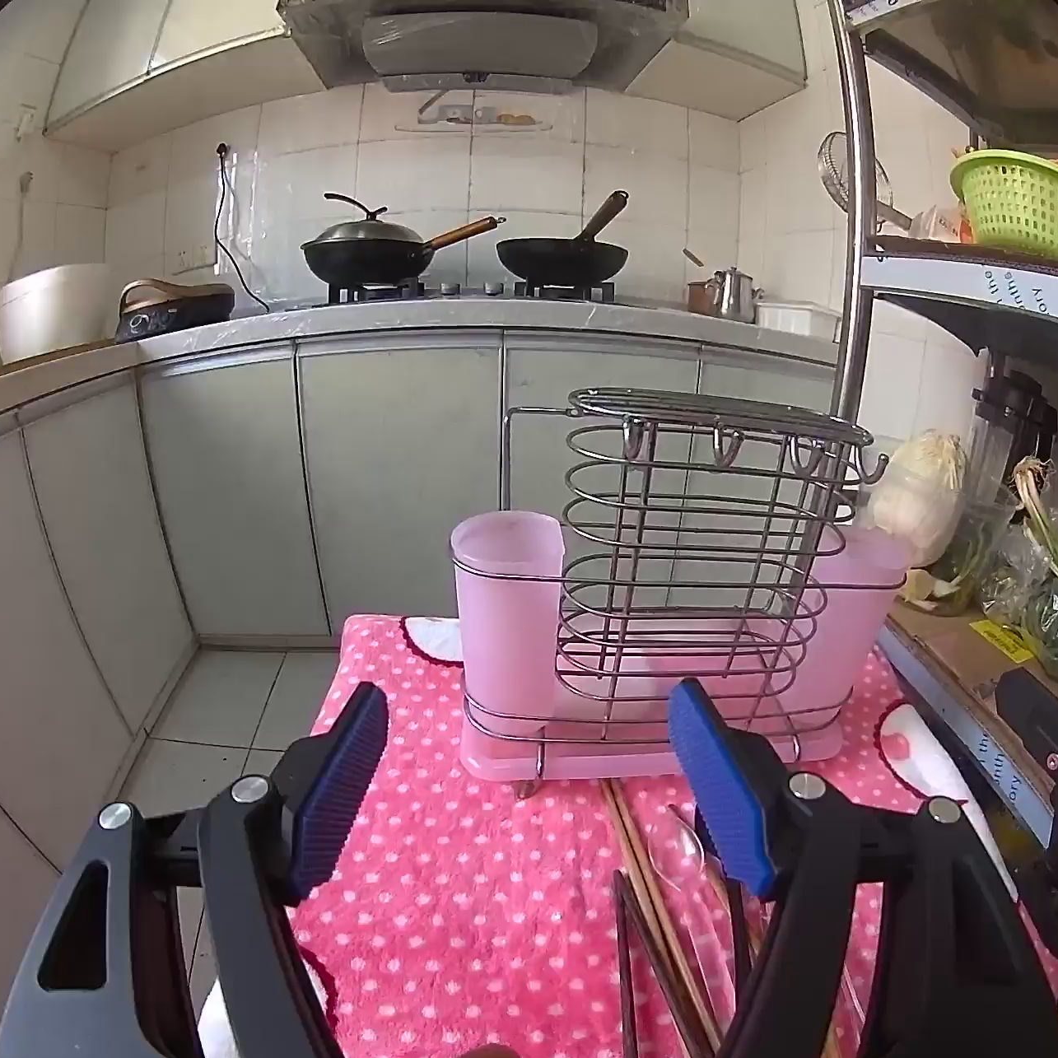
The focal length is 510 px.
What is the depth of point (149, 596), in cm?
86.9
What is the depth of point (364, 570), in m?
1.049
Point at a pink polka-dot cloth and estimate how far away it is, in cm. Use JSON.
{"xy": [460, 927], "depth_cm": 21.7}
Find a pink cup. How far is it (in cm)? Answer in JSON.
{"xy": [505, 618], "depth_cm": 25.7}
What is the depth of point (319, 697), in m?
1.014
